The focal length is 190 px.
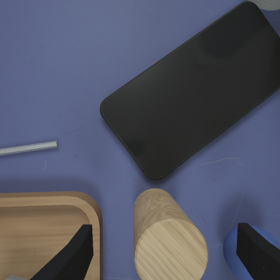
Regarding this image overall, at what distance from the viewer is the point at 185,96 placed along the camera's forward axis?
0.504 ft

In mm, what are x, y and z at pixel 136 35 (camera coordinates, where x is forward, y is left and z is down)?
(162, 2, -87)

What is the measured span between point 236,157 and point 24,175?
17.3 cm

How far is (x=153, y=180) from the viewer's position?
0.519ft

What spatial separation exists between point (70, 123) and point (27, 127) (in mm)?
33

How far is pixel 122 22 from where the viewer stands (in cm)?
16.2

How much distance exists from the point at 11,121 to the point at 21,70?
0.041 m

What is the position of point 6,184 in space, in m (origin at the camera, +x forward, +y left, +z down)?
(0.153, 0.103, 0.034)

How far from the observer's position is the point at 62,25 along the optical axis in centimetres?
16.0

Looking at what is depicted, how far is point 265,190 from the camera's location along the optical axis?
0.162 meters

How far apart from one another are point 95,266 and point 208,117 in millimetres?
139

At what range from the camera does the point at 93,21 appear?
0.528 ft

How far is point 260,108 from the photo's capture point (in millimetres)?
164

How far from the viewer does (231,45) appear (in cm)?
15.7
